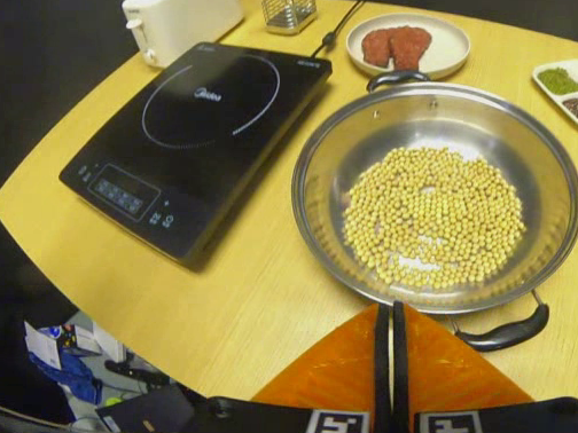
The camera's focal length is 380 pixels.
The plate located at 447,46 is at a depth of 20 inches.
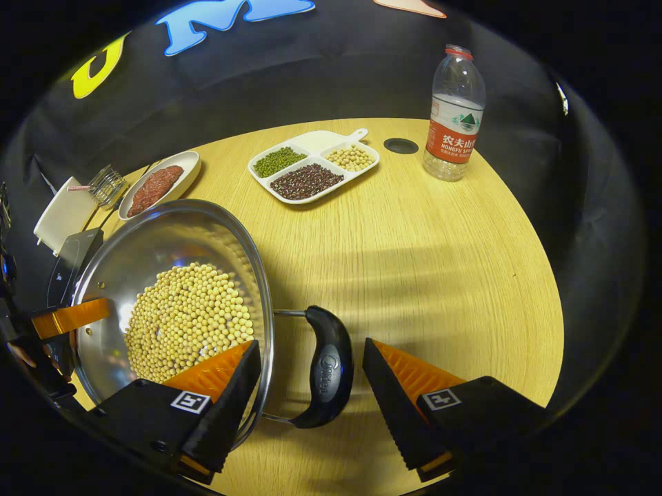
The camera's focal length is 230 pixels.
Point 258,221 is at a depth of 10 inches.
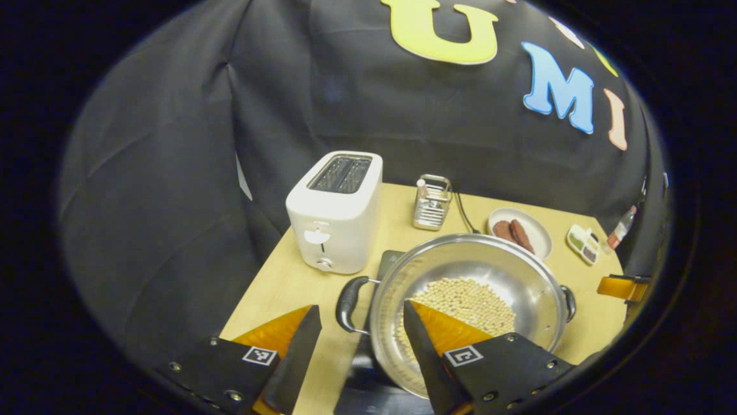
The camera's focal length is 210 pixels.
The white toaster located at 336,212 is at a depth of 11 inches.
